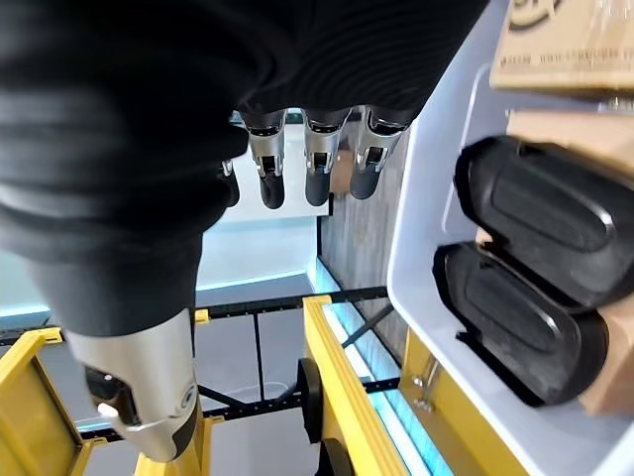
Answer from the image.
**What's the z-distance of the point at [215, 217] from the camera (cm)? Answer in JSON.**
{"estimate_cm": 6.2}

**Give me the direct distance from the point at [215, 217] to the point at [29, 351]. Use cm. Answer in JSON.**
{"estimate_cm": 94.2}

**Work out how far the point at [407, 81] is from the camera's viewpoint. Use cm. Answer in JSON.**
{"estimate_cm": 7.7}

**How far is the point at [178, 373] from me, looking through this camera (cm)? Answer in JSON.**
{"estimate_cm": 6.7}

